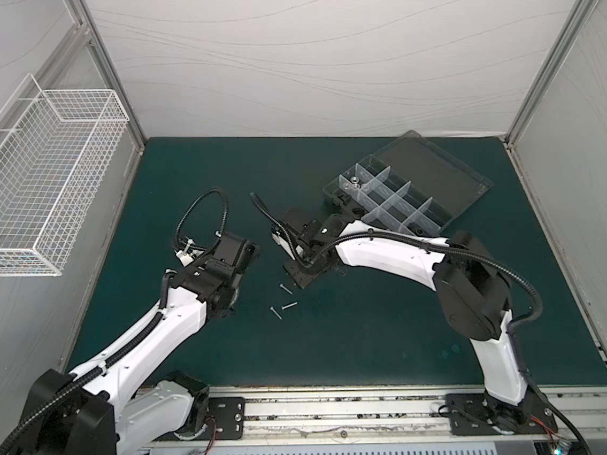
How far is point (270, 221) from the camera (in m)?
0.723
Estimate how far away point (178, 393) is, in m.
0.625
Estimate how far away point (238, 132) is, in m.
1.275
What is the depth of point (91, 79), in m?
1.014
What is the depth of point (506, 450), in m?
0.723
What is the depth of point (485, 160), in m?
1.207
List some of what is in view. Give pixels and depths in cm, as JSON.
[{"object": "white wire basket", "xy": [21, 203], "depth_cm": 69.7}]
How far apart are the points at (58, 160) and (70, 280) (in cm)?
31.8
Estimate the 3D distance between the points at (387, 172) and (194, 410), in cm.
73.5
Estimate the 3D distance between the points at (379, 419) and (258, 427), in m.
0.235
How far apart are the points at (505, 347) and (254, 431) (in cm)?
48.7
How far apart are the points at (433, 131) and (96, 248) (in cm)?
103.1
